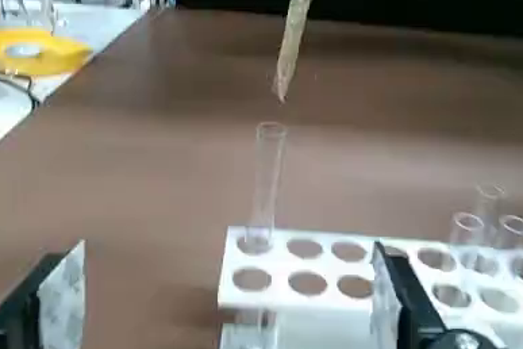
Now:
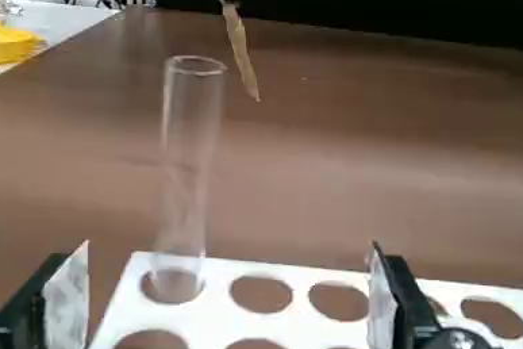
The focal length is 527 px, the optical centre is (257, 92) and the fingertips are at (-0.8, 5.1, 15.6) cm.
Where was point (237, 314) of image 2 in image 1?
[293, 258]
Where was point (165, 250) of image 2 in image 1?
[253, 225]
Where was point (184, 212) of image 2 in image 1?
[263, 203]
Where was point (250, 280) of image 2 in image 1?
[297, 241]
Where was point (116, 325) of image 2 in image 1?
[229, 266]
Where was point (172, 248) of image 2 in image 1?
[257, 223]
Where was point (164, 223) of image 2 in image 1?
[252, 210]
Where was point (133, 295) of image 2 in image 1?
[234, 250]
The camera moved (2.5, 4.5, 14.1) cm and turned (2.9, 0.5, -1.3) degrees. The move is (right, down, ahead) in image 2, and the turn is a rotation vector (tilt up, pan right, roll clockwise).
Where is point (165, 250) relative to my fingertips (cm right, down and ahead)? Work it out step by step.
Match in image 1: (253, 225)
Lens distortion: small
Corrected for the turn = (253, 225) rotated by (-2.9, -0.5, 1.3) degrees = (245, 254)
Parallax in x = 245 − 165 = 80 px
Pixels from centre = 245 − 257 = -12 px
Depth = (focal length × move right − pixels from centre × move ahead) ÷ parallax = (527 × 2.5 − (-12) × 14.1) ÷ 80 = (1317.5 − (-169.2)) ÷ 80 = 1486.7 ÷ 80 = 18.6 cm
Right of the camera = (x − centre x) × depth ÷ focal length = (165 − 257) × 18.6 ÷ 527 = -3.2 cm
Down from the camera = (y − centre y) × depth ÷ focal length = (250 − 92) × 18.6 ÷ 527 = 5.6 cm
Offset = (right, down, depth) − fingertips = (-3.2, 5.6, 18.6) − (-0.8, 5.1, 15.6) = (-2.4, 0.5, 3.0) cm
Between the fingers? no
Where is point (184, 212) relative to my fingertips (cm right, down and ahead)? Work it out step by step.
Match in image 1: (263, 203)
Lens distortion: small
Corrected for the turn = (263, 203) rotated by (-2.9, -0.5, 1.3) degrees = (256, 231)
Parallax in x = 256 − 184 = 72 px
Pixels from centre = 256 − 257 = -1 px
Depth = (focal length × move right − pixels from centre × move ahead) ÷ parallax = (527 × 2.5 − (-1) × 14.1) ÷ 72 = (1317.5 − (-14.1)) ÷ 72 = 1331.6 ÷ 72 = 18.5 cm
Right of the camera = (x − centre x) × depth ÷ focal length = (184 − 257) × 18.5 ÷ 527 = -2.6 cm
Down from the camera = (y − centre y) × depth ÷ focal length = (212 − 92) × 18.5 ÷ 527 = 4.2 cm
Offset = (right, down, depth) − fingertips = (-2.6, 4.2, 18.5) − (-0.8, 5.1, 15.6) = (-1.8, -0.9, 2.9) cm
Between the fingers? no
